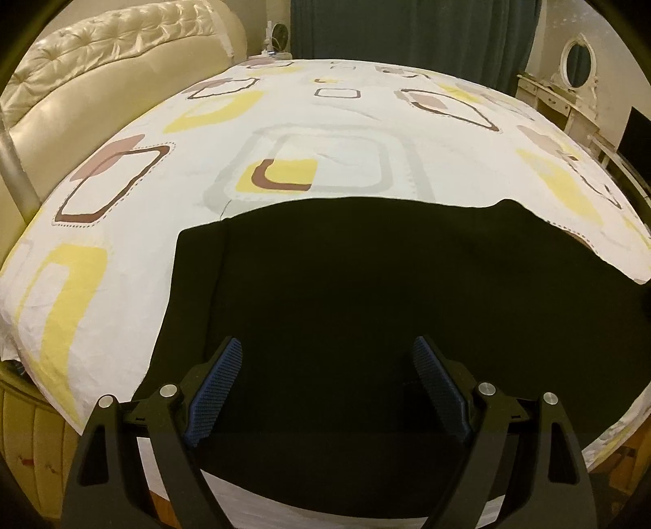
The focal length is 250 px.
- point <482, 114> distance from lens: 500 mm
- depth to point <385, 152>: 293 mm
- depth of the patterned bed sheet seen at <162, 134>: 392 mm
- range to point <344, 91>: 502 mm
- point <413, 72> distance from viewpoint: 878 mm
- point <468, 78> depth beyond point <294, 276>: 1746 mm
